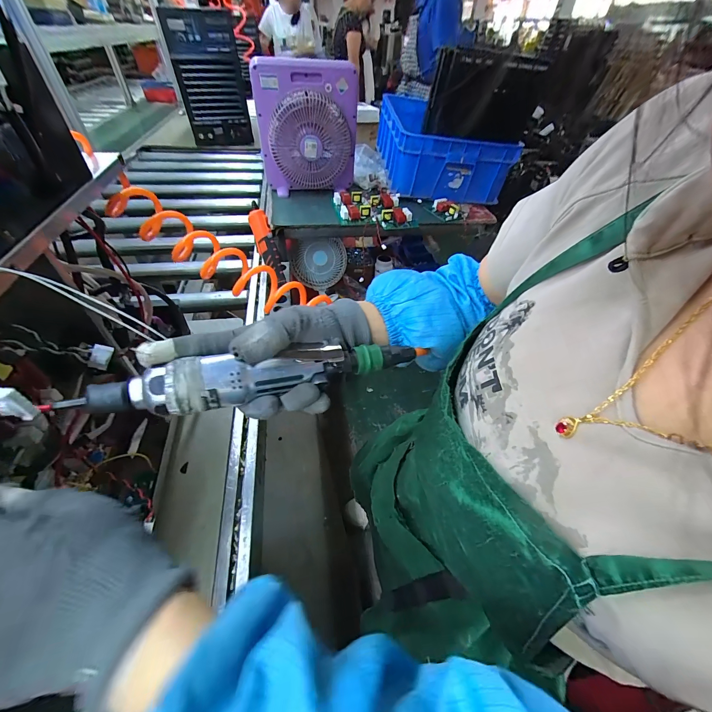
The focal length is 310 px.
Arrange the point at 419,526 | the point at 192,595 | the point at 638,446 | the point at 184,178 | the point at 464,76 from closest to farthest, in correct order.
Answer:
the point at 638,446 < the point at 192,595 < the point at 419,526 < the point at 464,76 < the point at 184,178

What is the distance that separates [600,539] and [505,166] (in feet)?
3.983

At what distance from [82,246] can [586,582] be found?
0.511 m

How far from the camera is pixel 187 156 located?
133.3 centimetres

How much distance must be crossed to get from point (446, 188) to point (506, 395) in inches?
42.46

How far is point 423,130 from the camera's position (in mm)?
1007

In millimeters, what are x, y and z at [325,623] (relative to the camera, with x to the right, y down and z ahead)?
(-82, 724, 825)

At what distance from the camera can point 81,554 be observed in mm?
152

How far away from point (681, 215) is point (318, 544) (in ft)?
3.537

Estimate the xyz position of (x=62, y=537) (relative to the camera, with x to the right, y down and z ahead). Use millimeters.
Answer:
(-146, 90, 151)

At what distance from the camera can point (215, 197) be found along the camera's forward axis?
1098mm

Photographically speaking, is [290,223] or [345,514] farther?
[345,514]

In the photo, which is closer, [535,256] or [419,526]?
[535,256]

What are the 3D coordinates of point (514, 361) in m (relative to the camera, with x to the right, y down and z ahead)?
(0.110, 0.004, 0.212)

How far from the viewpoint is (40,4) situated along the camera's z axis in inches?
35.75

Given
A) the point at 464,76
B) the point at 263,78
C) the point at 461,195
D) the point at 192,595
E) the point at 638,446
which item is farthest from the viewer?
the point at 461,195

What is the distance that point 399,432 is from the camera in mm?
507

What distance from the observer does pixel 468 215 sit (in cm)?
105.8

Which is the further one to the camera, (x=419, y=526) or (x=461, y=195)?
(x=461, y=195)

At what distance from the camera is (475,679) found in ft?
0.469

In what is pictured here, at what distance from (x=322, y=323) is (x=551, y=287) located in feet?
0.549

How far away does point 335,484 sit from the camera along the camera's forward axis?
3.510ft

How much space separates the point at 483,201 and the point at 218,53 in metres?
1.162
